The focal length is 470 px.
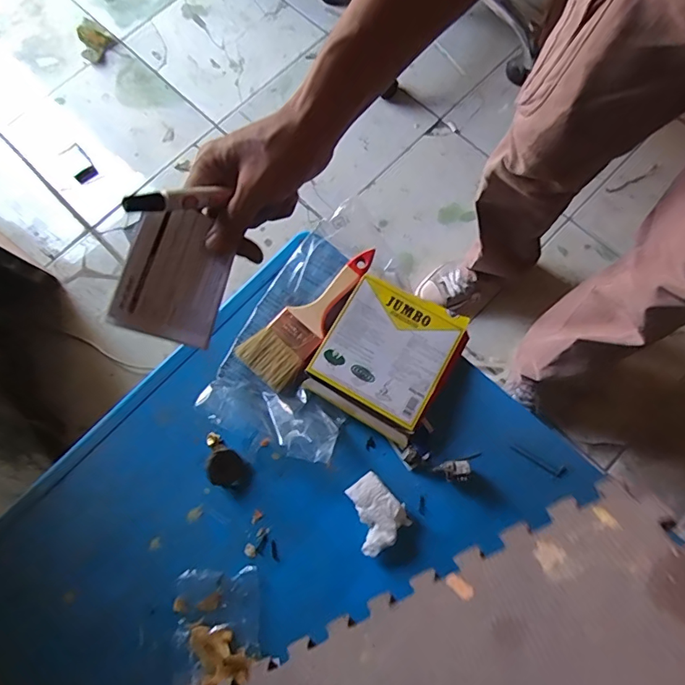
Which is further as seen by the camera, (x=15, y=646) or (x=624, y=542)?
(x=15, y=646)

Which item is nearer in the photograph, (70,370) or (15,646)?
(15,646)

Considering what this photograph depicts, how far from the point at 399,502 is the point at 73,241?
3.329 ft

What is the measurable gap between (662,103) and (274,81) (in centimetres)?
98.2

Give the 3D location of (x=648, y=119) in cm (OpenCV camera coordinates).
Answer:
(34.6, -25.2, 53.4)

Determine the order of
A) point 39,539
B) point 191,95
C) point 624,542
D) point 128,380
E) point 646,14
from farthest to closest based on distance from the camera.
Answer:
point 191,95 > point 128,380 > point 39,539 > point 646,14 > point 624,542

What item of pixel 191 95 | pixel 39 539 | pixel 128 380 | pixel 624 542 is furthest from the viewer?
pixel 191 95

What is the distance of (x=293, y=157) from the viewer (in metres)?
0.363

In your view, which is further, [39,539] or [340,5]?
[340,5]

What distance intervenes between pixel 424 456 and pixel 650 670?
13.63 inches

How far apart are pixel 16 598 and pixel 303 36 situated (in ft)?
4.365

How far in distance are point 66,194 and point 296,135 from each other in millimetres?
1056

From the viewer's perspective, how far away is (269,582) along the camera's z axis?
501mm

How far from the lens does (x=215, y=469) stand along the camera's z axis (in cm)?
51.5

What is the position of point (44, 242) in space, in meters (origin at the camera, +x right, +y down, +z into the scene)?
(-0.705, -0.238, 1.121)

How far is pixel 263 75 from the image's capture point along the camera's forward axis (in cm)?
122.1

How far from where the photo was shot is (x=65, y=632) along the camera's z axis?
484mm

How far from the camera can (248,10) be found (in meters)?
1.289

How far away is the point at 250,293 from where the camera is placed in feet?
1.924

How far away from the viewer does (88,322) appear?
1067 mm

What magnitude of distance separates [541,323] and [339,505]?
1.942 ft

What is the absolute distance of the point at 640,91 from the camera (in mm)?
495

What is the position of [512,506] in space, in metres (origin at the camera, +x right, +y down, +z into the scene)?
(0.184, 0.178, 0.513)
